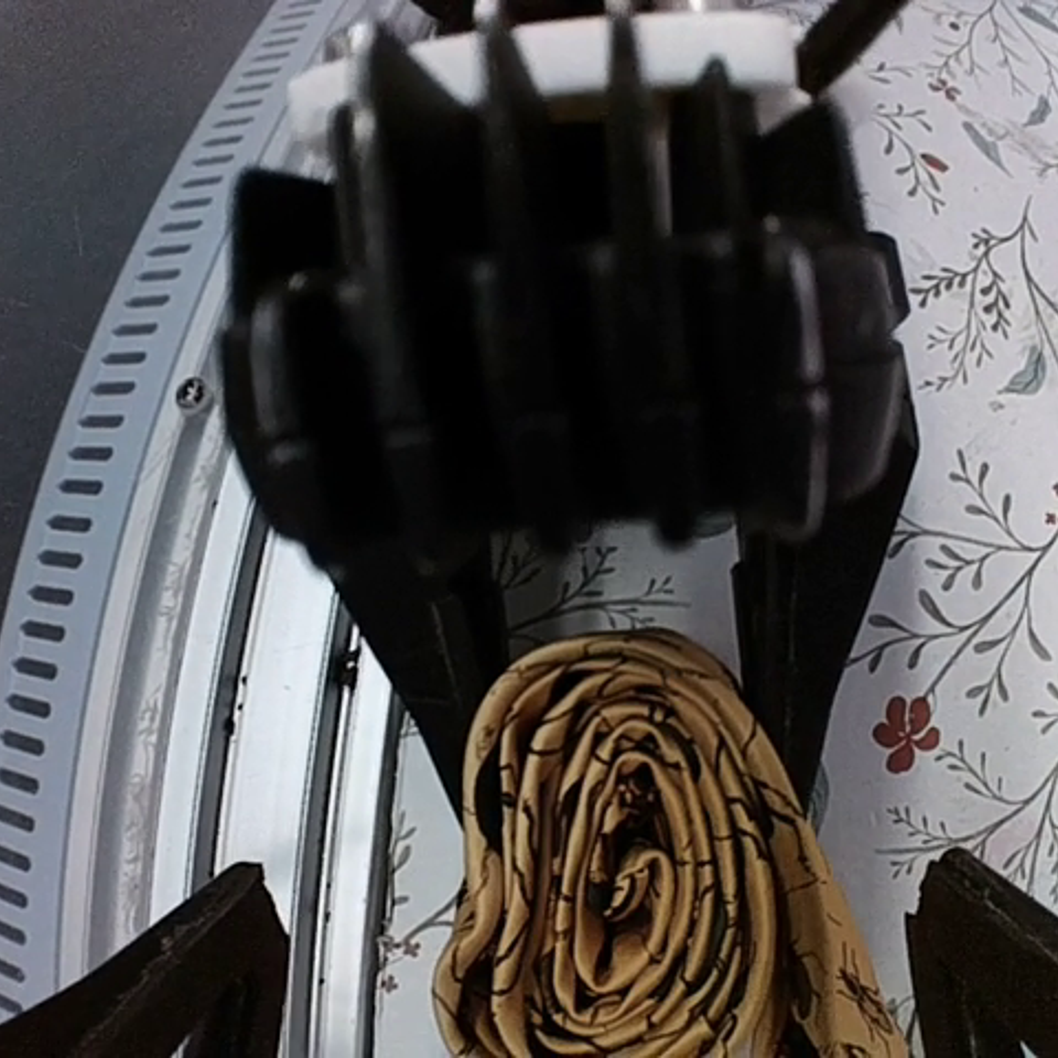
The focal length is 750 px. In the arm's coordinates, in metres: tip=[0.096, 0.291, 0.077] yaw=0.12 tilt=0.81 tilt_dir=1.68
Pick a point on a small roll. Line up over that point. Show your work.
Small roll: at (653, 904)
Spot straight below the gripper: (598, 892)
Error right in the image ≈ 0.009 m
Error up in the image ≈ -0.003 m
Image right, in the arm's axes = (cos(yaw), sin(yaw)) = (cos(0.12), sin(0.12)) = (0.993, 0.120)
Image up, in the arm's axes = (-sin(yaw), cos(yaw)) = (-0.120, 0.993)
Move = error right × image right + error up × image up = 0.009 × (0.993, 0.120) + (-0.003) × (-0.120, 0.993) = (0.009, -0.002) m
New position = tip + move = (0.096, 0.291) + (0.009, -0.002) = (0.105, 0.289) m
Distance to move = √(0.009² + (-0.002)²) = 0.009 m
Lined up already (within 0.02 m)? 0.009 < 0.02, so yes
